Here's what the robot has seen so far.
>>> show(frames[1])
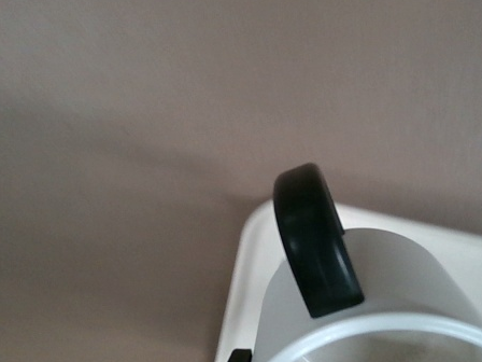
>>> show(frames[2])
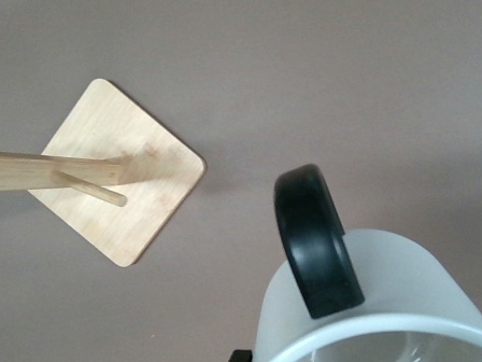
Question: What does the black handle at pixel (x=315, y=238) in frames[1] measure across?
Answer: Around 0.017 m

